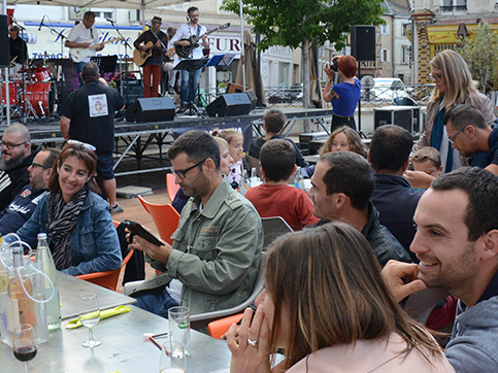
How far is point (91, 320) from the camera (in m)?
2.914
